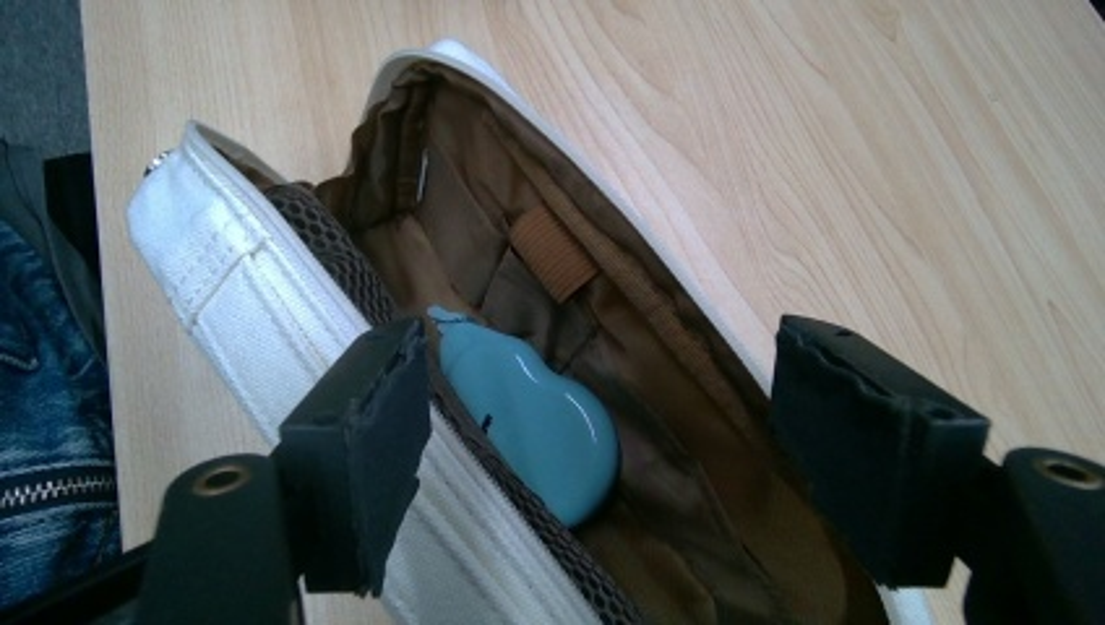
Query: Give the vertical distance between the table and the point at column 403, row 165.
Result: 45 mm.
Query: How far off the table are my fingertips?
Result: 109 mm.
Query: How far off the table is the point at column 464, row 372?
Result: 21 mm.
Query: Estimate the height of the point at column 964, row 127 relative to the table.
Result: 0 mm.
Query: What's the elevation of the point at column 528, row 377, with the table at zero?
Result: 31 mm.
